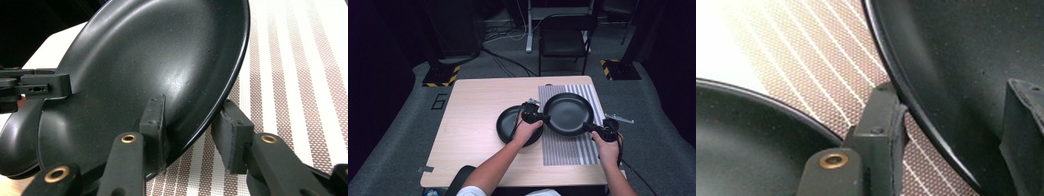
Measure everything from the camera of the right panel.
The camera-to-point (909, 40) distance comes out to 10.1 centimeters.
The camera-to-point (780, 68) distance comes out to 19.9 centimeters.
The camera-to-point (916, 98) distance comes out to 9.0 centimeters.
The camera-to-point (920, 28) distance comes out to 10.7 centimeters.
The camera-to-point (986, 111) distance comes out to 10.6 centimeters.
